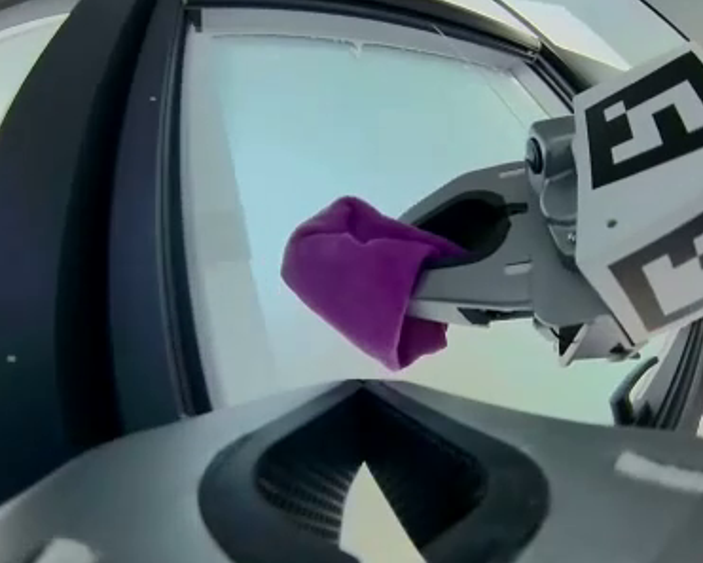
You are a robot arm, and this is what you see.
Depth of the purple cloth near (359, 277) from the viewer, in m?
Approximately 0.152 meters.

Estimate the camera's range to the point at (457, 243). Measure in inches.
Estimated at 6.8 inches.

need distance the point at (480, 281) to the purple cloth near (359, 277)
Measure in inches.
My estimate is 2.4 inches.

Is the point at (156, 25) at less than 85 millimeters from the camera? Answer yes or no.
No.

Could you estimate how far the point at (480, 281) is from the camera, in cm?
About 12.1 centimeters from the camera.

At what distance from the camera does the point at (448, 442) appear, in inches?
About 2.7 inches from the camera.

